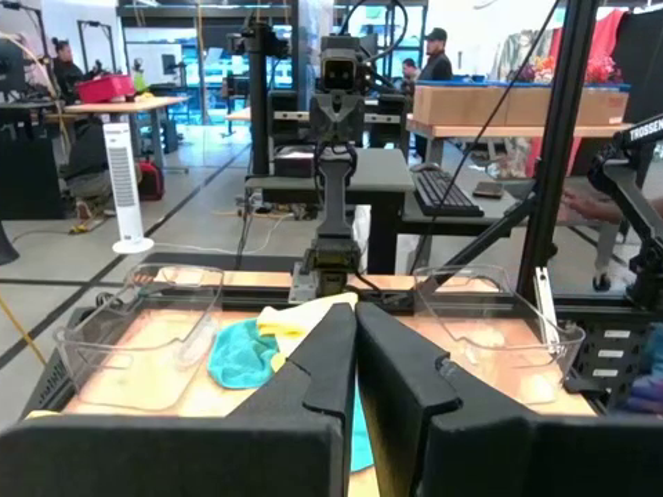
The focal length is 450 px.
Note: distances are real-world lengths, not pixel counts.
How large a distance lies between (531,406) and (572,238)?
3.755 meters

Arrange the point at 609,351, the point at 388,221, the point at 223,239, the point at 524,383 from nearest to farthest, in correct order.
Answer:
the point at 524,383 < the point at 609,351 < the point at 388,221 < the point at 223,239

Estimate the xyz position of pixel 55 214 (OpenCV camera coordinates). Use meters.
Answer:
(-2.645, -0.324, 4.165)

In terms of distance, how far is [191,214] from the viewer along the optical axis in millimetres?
4329

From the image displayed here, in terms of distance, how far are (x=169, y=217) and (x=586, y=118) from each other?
347.5 centimetres

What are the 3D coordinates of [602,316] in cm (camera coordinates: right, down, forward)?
(50.0, 12.7, 83.9)

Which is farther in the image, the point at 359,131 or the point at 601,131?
the point at 601,131

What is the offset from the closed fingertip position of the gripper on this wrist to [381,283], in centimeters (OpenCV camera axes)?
(10.0, 5.5, 84.3)

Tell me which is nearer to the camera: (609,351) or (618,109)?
(609,351)

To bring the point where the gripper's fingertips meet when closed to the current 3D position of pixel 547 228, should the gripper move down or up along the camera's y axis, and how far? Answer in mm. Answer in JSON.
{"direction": "up", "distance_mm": 54}

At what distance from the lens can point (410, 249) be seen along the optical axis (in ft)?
4.447

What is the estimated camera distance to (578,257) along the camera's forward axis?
3538 mm

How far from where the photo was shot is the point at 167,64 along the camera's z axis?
17.621 feet

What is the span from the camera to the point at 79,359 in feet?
1.974

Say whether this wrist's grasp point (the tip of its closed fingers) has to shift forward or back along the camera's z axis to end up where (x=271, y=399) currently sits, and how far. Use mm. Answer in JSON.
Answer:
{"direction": "back", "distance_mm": 48}

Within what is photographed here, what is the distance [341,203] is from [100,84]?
14.975 feet

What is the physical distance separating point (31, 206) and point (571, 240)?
4840 millimetres

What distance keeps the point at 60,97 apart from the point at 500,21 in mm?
4484

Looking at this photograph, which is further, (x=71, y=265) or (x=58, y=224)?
(x=58, y=224)

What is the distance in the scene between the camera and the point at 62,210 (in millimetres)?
4181

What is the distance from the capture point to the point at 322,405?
0.060 metres

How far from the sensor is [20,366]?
2.096 meters

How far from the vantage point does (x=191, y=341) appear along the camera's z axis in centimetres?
65.4

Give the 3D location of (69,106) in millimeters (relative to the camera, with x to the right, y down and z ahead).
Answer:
(-2470, -1335, 4104)

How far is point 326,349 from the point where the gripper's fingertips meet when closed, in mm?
32

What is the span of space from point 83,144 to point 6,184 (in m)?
0.857

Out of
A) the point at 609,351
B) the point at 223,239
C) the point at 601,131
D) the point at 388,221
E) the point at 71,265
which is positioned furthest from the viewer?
the point at 223,239
